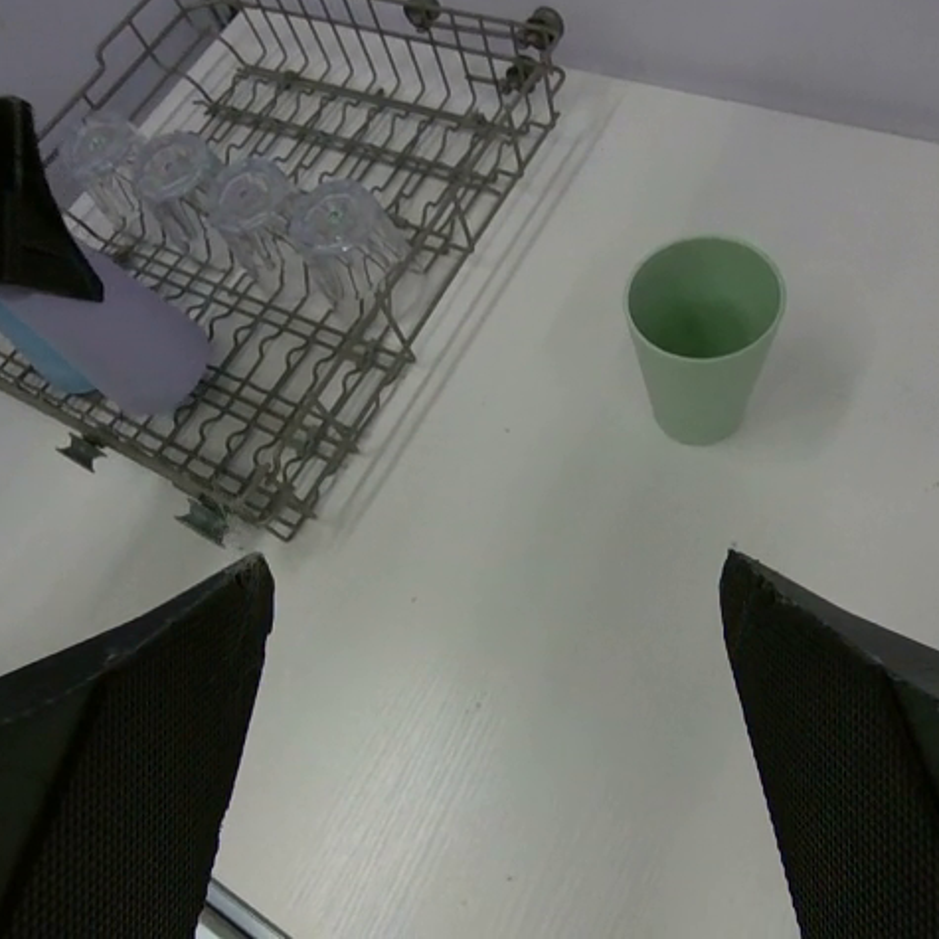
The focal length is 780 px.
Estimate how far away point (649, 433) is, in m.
0.535
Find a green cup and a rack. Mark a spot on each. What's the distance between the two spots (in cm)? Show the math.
Green cup: at (706, 295), depth ≈ 47.9 cm
Rack: at (420, 99), depth ≈ 72.0 cm
Gap in the image plane ≈ 31.3 cm
Depth gap = 72.0 - 47.9 = 24.1 cm
Straight-line distance = √(gap in the image plane² + depth gap²) = √(31.3² + 24.1²) = 39.5 cm
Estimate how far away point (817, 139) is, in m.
0.613
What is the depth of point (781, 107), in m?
0.644
